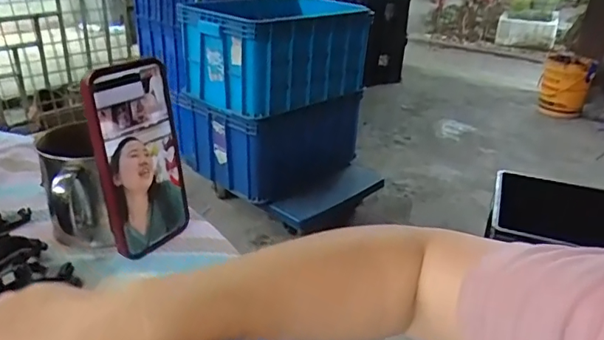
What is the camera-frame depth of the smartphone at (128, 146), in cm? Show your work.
Opposite edges: (119, 63), (154, 250)
Actual size across the view ≈ 15.9 cm
Apparent size = sqrt((154 - 119)^2 + (250 - 63)^2) = 190 px
Focal length ≈ 500 px
Distance = focal length * actual size / apparent size = 500 * 15.9 / 190 = 41.8 cm
